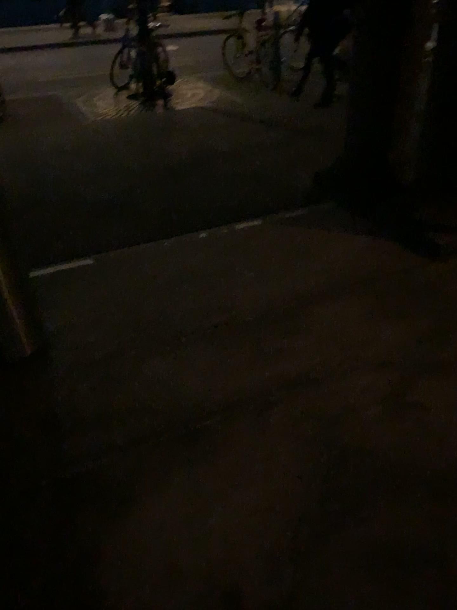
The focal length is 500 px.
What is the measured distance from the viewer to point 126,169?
187 inches

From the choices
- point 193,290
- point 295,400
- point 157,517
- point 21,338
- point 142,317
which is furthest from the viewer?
point 193,290

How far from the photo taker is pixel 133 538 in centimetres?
146

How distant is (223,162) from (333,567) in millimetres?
4041

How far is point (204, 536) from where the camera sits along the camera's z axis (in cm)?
146

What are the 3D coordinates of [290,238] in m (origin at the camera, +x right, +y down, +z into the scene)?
(0.37, -0.36, 3.00)

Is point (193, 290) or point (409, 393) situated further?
point (193, 290)

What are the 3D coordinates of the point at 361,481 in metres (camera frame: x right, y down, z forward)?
(0.43, 0.58, 1.60)

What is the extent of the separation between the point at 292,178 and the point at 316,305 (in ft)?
7.42

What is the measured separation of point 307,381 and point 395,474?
1.61 feet

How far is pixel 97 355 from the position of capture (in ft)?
7.07

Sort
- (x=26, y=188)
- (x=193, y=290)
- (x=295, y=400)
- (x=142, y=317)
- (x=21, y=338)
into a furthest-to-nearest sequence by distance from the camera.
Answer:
(x=26, y=188)
(x=193, y=290)
(x=142, y=317)
(x=21, y=338)
(x=295, y=400)

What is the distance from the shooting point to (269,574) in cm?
137

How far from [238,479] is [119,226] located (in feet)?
7.94

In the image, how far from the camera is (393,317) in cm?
230

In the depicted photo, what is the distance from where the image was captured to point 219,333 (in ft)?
7.36

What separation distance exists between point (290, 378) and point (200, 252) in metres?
1.15

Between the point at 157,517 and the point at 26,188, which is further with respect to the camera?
the point at 26,188

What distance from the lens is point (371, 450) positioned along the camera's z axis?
5.55 feet

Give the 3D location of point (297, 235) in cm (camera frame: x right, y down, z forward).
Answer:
(42, -37, 302)

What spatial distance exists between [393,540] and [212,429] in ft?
2.22

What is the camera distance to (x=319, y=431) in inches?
69.6

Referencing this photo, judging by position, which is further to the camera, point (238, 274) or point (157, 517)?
point (238, 274)
